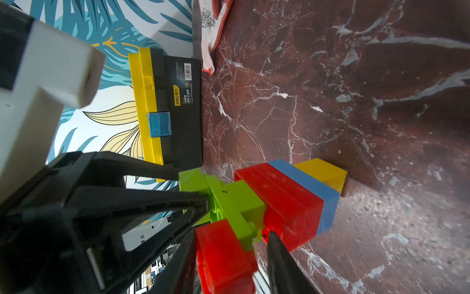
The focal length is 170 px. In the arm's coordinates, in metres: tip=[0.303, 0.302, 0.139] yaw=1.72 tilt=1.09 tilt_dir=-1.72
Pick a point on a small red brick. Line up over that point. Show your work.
Small red brick: at (224, 254)
Where the gripper would land: (271, 222)
Gap right in the image ≈ 0.012 m (measured parallel to the ground, though from here the point appears left of the landing spot)
Gap up in the image ≈ 0.005 m (measured parallel to the ground, though from here the point appears below the landing spot)
Image right, in the arm's axes = (cos(yaw), sin(yaw)) = (cos(1.72), sin(1.72)) = (-0.149, 0.989)
Image up, in the arm's axes = (-sin(yaw), cos(yaw)) = (-0.989, -0.149)
Move = gap right × image right + gap up × image up = 0.012 × (-0.149, 0.989) + 0.005 × (-0.989, -0.149) = (-0.007, 0.011) m
New position = tip + move = (0.303, 0.302) + (-0.007, 0.011) = (0.296, 0.313) m
Length of the move = √((-0.007)² + 0.011²) = 0.013 m
Already lined up (within 0.02 m)? 0.013 < 0.02, so yes
